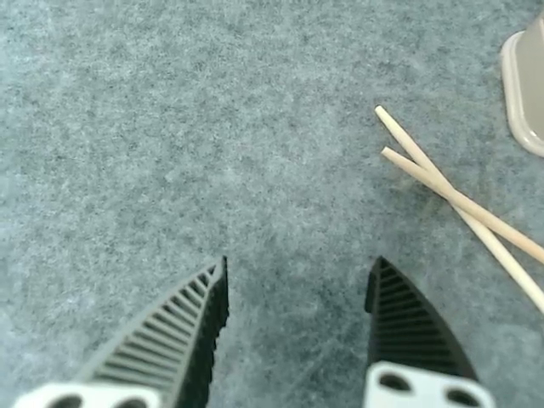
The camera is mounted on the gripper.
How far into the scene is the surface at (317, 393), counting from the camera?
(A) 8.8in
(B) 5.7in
(B)
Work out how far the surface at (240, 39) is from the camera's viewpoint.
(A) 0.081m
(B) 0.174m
(B)
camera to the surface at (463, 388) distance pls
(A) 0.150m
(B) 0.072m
(B)
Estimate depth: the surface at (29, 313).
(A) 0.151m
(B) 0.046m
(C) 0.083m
(A)
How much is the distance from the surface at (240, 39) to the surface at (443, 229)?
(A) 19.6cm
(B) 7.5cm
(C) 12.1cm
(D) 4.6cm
(C)
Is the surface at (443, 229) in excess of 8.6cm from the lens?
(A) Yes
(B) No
(A)
